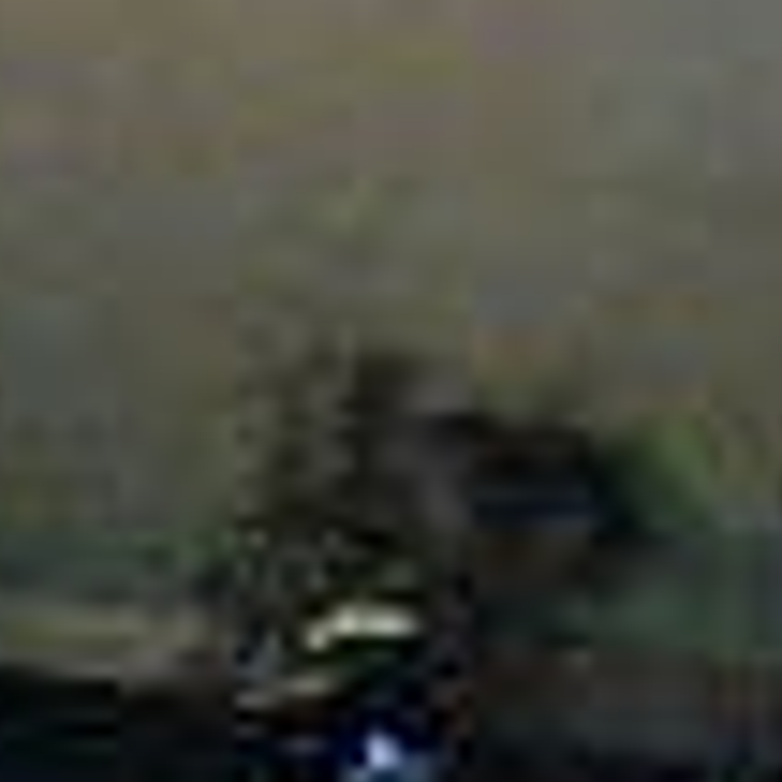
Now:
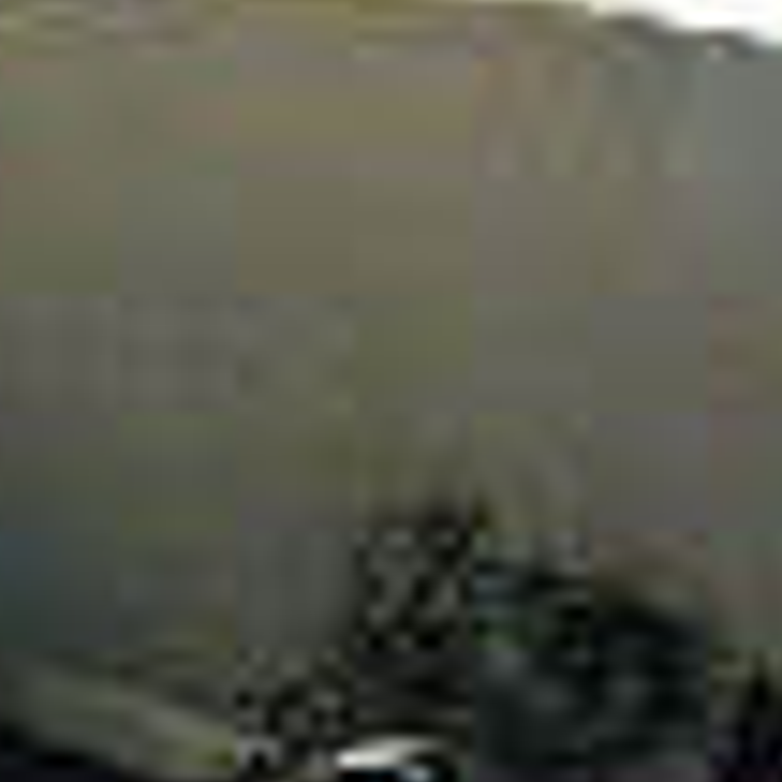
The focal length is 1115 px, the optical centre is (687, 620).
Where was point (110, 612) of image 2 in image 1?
[10, 516]
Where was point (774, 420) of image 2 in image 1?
[700, 239]
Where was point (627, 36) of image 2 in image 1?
out of view
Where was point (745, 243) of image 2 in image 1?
[660, 61]
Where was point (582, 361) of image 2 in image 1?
[496, 195]
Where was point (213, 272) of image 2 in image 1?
[87, 144]
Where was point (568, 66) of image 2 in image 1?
out of view
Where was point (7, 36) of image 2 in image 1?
out of view
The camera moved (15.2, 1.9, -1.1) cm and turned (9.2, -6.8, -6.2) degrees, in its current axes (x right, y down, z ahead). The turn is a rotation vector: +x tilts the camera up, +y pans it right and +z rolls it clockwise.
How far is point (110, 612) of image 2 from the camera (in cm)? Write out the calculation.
In image 1: (10, 516)
Lens distortion: too large to triangulate
Depth ≈ 267.2 cm
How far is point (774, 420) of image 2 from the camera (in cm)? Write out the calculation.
In image 1: (700, 239)
Lens distortion: too large to triangulate
Depth ≈ 194.8 cm
